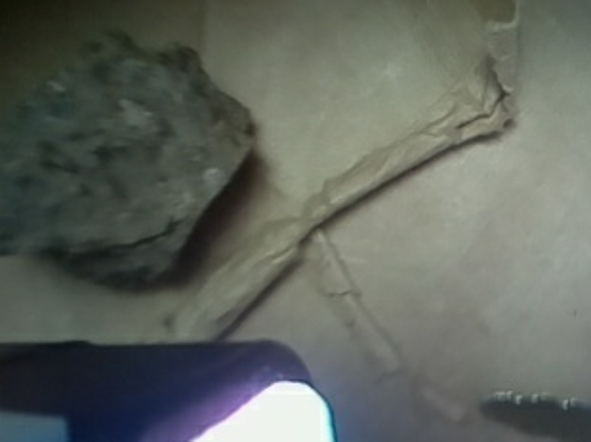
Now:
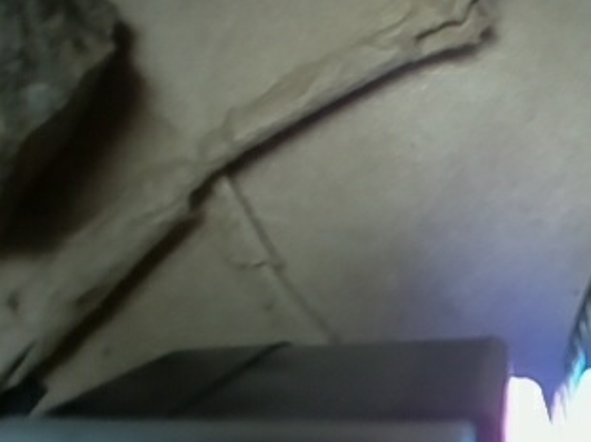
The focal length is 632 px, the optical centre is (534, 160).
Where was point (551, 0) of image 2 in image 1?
[554, 97]
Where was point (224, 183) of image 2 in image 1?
[319, 235]
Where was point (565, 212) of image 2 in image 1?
[566, 252]
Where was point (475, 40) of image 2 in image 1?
[500, 129]
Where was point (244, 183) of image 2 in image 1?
[333, 234]
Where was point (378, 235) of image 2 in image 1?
[430, 270]
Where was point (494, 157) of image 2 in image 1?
[514, 212]
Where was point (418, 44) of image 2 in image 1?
[459, 132]
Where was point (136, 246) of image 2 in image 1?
[259, 280]
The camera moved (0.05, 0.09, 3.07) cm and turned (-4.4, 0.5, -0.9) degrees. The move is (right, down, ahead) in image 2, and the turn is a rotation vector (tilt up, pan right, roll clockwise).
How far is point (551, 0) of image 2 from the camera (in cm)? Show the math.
Same point in image 1: (554, 97)
Lens distortion: small
Corrected for the turn = (554, 97) rotated by (4.4, -0.5, 0.9) degrees = (550, 48)
Parallax in y = 48 - 0 = 48 px
Pixels from centre = 48 - 160 = -112 px
Depth = (focal length * move down - pixels from centre * move ahead) / parallax = (632 * 0.09 - (-112) * 3.07) / 48 = (56.88 - (-343.84)) / 48 = 400.72 / 48 = 8.3 cm
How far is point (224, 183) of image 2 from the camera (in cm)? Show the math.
Same point in image 1: (319, 235)
Lens distortion: small
Corrected for the turn = (319, 235) rotated by (4.4, -0.5, 0.9) degrees = (313, 183)
Parallax in x = 313 - 224 = 89 px
Pixels from centre = 313 - 534 = -221 px
Depth = (focal length * move right - pixels from centre * move ahead) / parallax = (632 * 0.05 - (-221) * 3.07) / 89 = (31.6 - (-678.47)) / 89 = 710.07 / 89 = 8.0 cm
